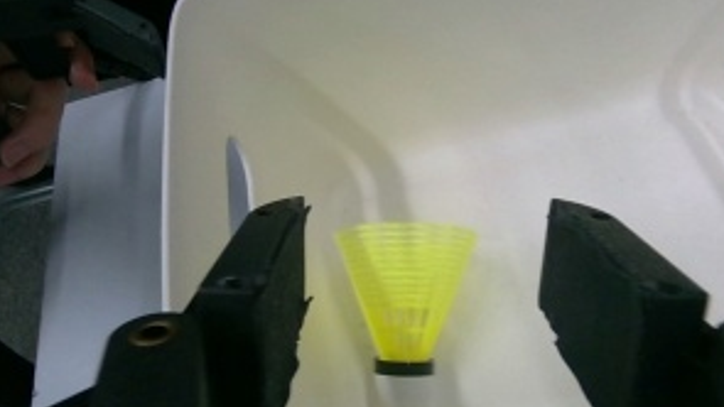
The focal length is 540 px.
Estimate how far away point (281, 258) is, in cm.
8.6
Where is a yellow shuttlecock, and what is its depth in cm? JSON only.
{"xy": [406, 258], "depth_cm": 23.2}
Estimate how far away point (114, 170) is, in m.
0.34
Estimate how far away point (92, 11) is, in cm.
20.3
